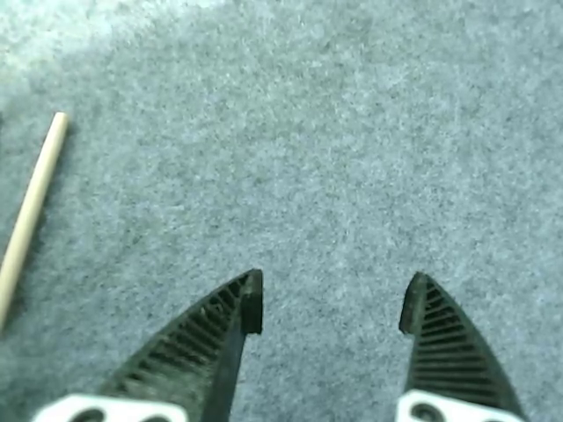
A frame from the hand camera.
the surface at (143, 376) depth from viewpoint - 8.1 cm
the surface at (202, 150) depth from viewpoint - 15.2 cm
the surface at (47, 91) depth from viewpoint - 14.8 cm
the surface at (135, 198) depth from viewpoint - 14.4 cm
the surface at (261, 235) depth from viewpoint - 14.8 cm
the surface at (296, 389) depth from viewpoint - 13.7 cm
